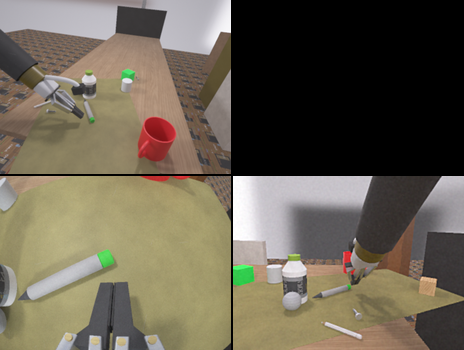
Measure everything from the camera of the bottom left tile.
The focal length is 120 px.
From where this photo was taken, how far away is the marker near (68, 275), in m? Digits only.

0.109

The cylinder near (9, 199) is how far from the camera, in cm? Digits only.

13.7

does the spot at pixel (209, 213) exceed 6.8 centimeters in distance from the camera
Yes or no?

yes

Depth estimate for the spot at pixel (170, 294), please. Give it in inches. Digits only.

4.9

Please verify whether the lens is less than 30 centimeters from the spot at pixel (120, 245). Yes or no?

yes

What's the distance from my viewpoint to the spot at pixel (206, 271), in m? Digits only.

0.131

